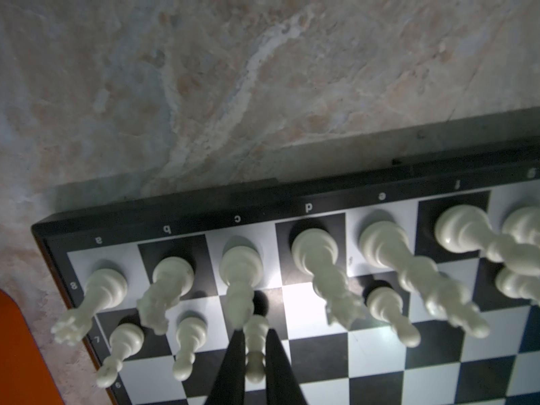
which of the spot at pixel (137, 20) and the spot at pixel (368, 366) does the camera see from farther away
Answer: the spot at pixel (368, 366)
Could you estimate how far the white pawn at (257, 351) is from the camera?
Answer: 9.4 cm
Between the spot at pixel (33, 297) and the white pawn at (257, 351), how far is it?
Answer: 13.3 cm
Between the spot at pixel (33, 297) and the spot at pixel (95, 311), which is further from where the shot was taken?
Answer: the spot at pixel (33, 297)
